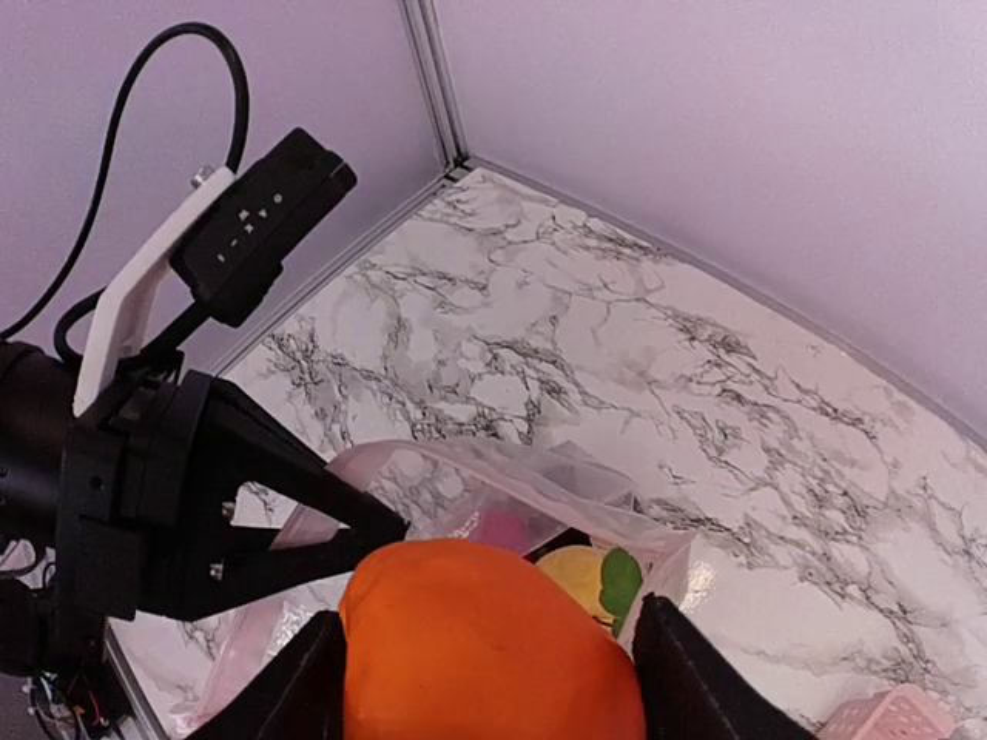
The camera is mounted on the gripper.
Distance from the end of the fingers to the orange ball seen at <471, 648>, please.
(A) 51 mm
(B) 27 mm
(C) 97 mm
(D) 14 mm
D
